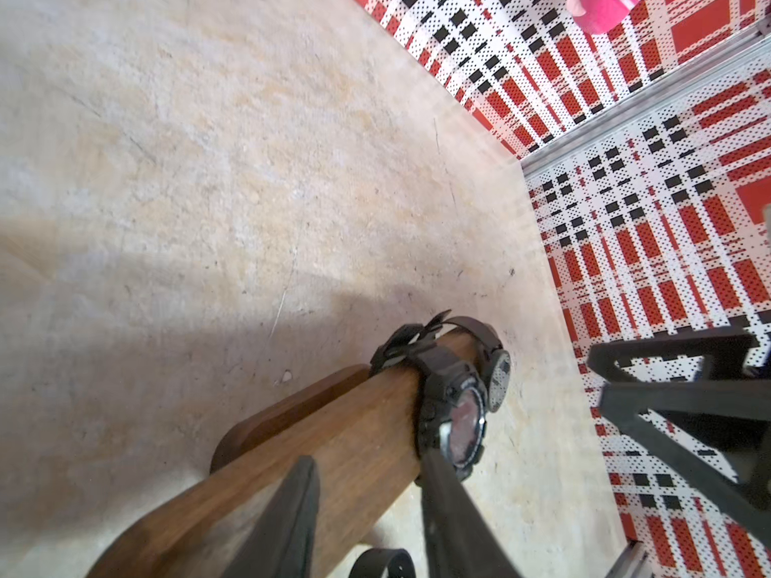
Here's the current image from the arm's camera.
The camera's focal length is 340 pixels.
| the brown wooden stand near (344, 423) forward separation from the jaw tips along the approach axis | 0.036 m |
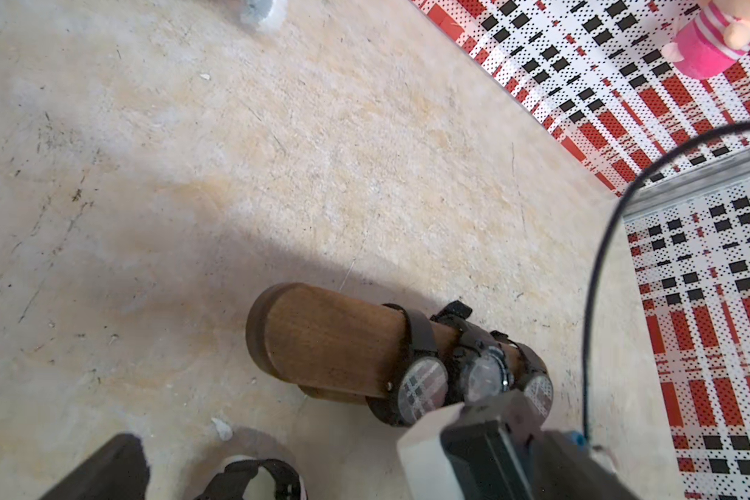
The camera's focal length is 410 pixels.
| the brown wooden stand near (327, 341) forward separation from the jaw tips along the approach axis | 0.105 m |
